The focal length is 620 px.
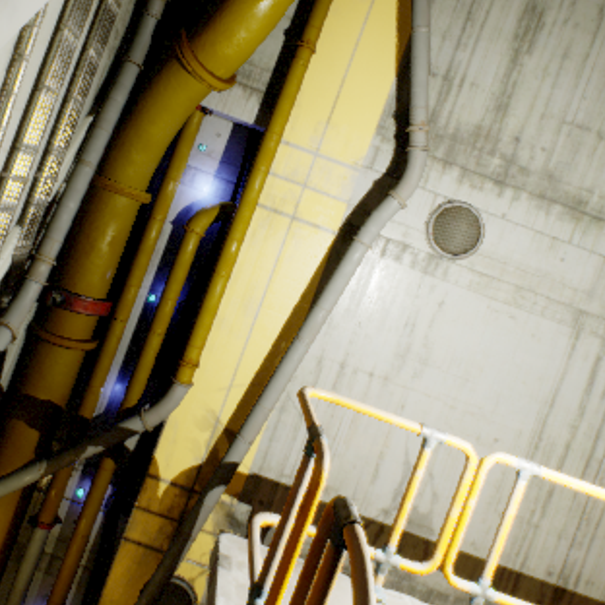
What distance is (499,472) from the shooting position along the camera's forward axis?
9373 millimetres

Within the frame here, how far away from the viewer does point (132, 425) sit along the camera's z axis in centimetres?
834

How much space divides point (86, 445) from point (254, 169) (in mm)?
4271

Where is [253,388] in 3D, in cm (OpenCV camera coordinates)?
(-73, 114, 885)

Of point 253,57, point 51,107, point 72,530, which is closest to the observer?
point 51,107

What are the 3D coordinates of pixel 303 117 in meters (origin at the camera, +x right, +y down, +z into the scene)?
(-0.01, -2.61, 8.38)

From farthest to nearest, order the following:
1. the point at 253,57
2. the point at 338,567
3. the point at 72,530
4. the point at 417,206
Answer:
the point at 72,530 → the point at 417,206 → the point at 253,57 → the point at 338,567

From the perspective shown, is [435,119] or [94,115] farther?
[435,119]

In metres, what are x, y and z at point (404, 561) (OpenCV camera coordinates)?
(0.74, 1.90, 5.06)

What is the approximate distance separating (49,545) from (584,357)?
815 centimetres

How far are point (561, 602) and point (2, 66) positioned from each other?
32.6 feet

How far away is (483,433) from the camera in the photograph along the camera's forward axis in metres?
9.27

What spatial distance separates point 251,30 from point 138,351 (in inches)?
188

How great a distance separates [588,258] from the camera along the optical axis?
29.8 ft

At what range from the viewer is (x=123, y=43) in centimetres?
783

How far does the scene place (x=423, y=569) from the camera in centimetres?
507

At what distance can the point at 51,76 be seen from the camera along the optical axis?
551cm

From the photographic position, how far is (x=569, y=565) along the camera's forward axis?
9668 mm

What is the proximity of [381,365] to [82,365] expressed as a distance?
169 inches

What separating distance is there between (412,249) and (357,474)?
3.24m

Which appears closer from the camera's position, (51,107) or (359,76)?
(51,107)

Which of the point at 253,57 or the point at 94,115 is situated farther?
the point at 253,57

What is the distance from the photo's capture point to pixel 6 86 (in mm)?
5006
